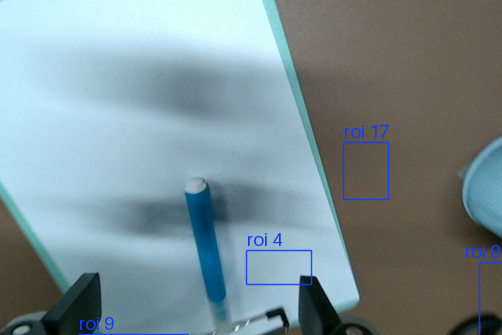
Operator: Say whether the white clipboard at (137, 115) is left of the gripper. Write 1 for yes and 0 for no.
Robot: 1
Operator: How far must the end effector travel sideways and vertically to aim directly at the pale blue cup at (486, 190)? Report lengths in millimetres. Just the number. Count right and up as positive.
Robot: [194, 31]
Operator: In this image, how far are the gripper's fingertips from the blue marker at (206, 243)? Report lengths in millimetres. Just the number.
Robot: 82
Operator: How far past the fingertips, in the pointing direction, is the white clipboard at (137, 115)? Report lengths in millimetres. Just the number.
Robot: 74
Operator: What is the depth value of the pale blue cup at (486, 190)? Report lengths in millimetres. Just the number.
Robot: 233
